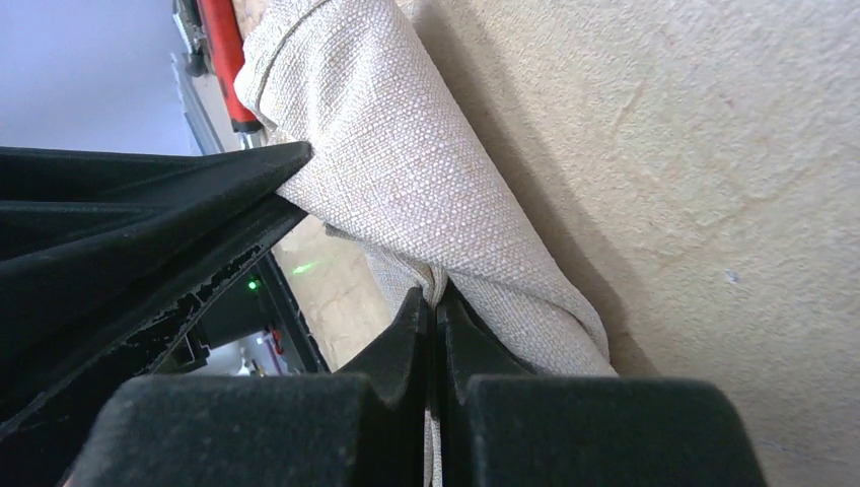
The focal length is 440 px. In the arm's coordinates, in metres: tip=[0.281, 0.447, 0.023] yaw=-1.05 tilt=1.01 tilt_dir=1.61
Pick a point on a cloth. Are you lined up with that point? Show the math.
Cloth: at (342, 85)
Spot straight below the gripper: (457, 286)
Gap right in the picture ≈ -0.001 m
Gap up in the picture ≈ 0.069 m
Picture right, in the arm's axes = (cos(yaw), sin(yaw)) = (cos(-1.05), sin(-1.05)) = (0.498, -0.867)
Picture up, in the arm's axes = (-sin(yaw), cos(yaw)) = (0.867, 0.498)
Move = gap right * picture right + gap up * picture up = -0.001 * (0.498, -0.867) + 0.069 * (0.867, 0.498) = (0.059, 0.035) m
New position = tip + move = (0.281, 0.447) + (0.059, 0.035) = (0.340, 0.482) m
Distance to move = sqrt(0.059^2 + 0.035^2) = 0.069 m
Lined up (within 0.02 m)? 0.069 >= 0.02, so no
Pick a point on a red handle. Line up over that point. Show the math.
Red handle: at (213, 24)
Spot straight below the gripper: (457, 286)
Gap right in the picture ≈ -0.229 m
Gap up in the picture ≈ 0.079 m
Picture right, in the arm's axes = (cos(yaw), sin(yaw)) = (cos(-1.05), sin(-1.05)) = (0.498, -0.867)
Picture up, in the arm's axes = (-sin(yaw), cos(yaw)) = (0.867, 0.498)
Move = gap right * picture right + gap up * picture up = -0.229 * (0.498, -0.867) + 0.079 * (0.867, 0.498) = (-0.046, 0.238) m
New position = tip + move = (0.281, 0.447) + (-0.046, 0.238) = (0.235, 0.685) m
Distance to move = sqrt((-0.046)^2 + 0.238^2) = 0.242 m
Lined up already (within 0.02 m)? 0.242 >= 0.02, so no
